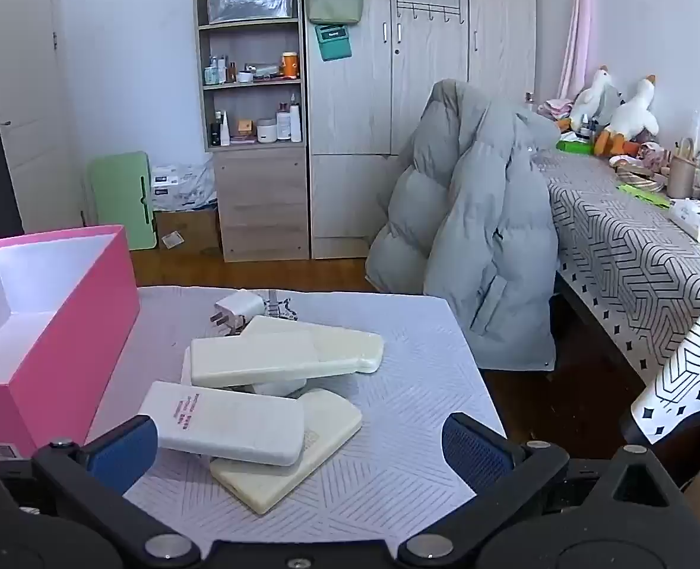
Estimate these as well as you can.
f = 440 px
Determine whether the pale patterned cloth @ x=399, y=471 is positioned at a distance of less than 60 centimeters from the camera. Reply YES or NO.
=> YES
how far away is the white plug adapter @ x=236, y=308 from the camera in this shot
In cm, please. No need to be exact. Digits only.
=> 46
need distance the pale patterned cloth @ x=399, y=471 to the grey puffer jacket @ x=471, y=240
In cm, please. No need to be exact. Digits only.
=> 64
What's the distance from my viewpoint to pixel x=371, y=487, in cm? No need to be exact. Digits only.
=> 29
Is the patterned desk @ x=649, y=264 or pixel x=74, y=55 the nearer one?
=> patterned desk @ x=649, y=264
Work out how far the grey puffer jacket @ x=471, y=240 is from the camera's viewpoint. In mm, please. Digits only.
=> 865
